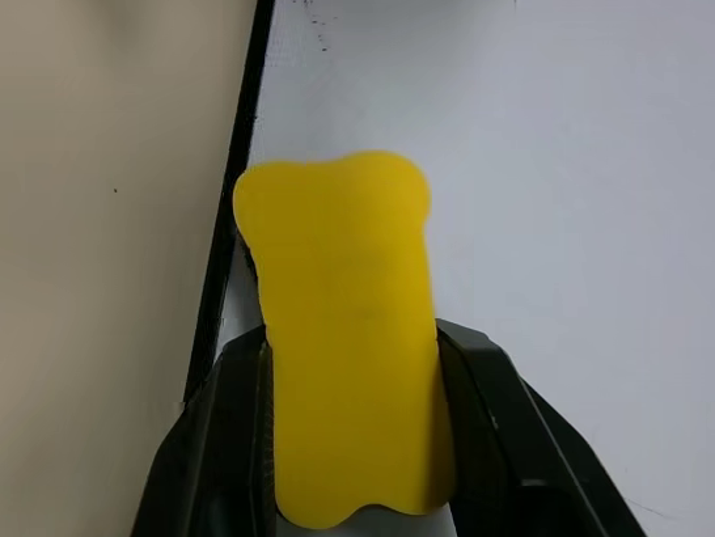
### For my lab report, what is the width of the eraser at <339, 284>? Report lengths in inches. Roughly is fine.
1 in

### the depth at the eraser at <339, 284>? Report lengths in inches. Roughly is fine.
3 in

